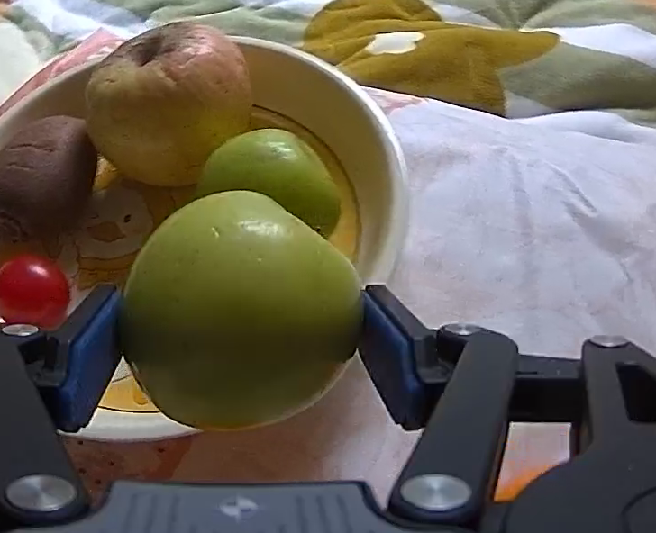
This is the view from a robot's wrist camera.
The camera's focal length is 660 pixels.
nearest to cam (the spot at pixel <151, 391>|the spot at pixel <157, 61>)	The spot at pixel <151, 391>.
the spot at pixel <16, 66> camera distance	65.8 cm.
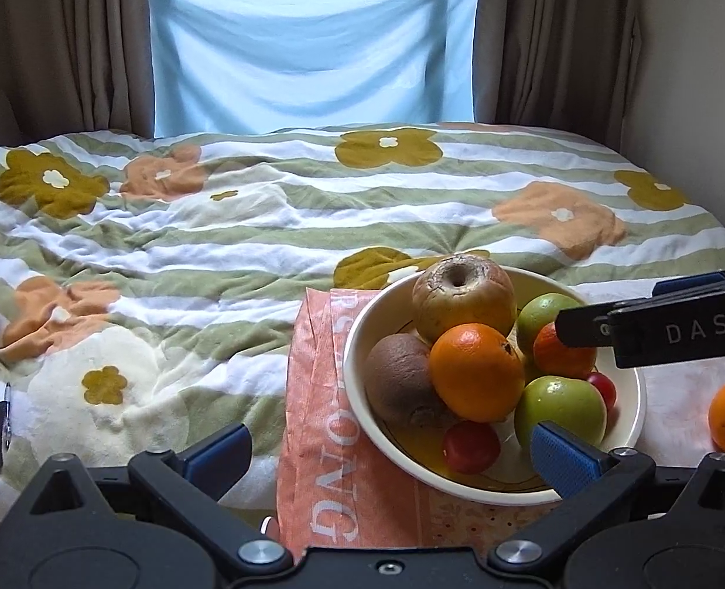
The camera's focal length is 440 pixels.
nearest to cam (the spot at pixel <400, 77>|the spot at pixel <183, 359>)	The spot at pixel <183, 359>.
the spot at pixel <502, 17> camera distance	115.6 cm.
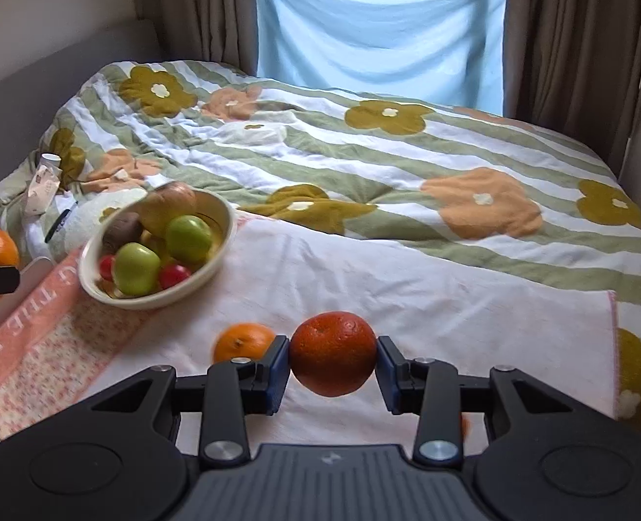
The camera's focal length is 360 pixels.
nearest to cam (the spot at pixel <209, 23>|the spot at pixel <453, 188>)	The spot at pixel <453, 188>.
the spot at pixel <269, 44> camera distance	151.4 cm.
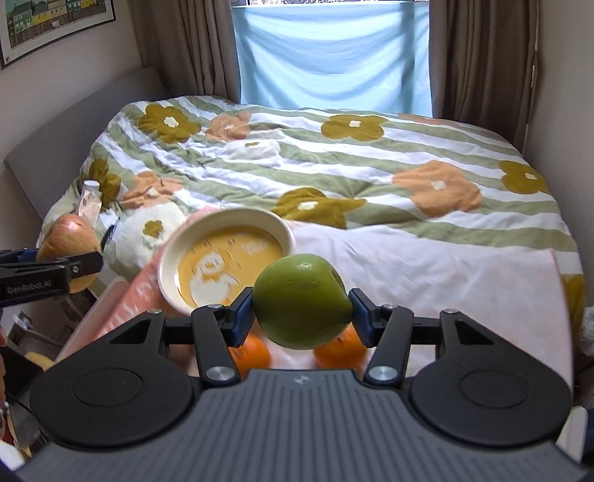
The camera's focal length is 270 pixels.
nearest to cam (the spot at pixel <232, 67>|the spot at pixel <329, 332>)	The spot at pixel <329, 332>.
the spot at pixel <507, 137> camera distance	108.1 cm.
